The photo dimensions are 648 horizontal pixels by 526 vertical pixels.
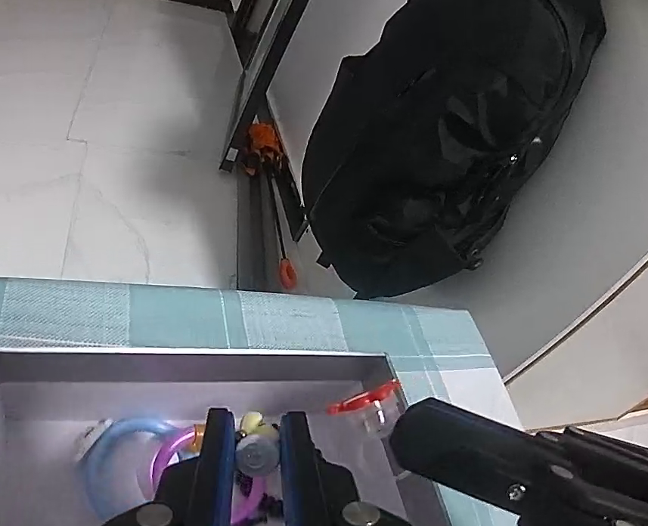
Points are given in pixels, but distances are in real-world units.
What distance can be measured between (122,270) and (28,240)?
191 mm

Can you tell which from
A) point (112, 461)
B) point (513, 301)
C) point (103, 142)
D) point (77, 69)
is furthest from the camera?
point (77, 69)

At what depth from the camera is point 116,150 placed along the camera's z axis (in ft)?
3.253

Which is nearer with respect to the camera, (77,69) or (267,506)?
(267,506)

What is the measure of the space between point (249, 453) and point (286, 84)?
120.9 centimetres

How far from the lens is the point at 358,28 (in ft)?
2.970

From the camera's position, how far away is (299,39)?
3.756 ft

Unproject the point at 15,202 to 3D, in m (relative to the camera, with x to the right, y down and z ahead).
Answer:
(-0.589, -0.133, 0.756)

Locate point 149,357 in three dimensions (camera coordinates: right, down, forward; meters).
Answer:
(-0.067, 0.036, 0.168)

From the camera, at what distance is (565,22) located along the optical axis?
13.94 inches

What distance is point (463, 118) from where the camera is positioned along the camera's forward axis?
1.359 feet

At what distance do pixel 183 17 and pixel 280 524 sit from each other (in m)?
2.135

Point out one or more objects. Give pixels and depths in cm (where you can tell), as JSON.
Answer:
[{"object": "black bag", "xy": [450, 122], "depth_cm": 42.5}, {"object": "blue ring", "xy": [119, 455]}, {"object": "grey open box", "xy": [179, 364], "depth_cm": 17.9}]

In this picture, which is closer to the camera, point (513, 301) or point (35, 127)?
point (513, 301)

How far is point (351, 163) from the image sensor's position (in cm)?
53.8

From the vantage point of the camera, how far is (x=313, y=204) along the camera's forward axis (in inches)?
24.18

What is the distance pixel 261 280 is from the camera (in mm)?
871

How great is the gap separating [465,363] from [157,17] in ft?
6.384
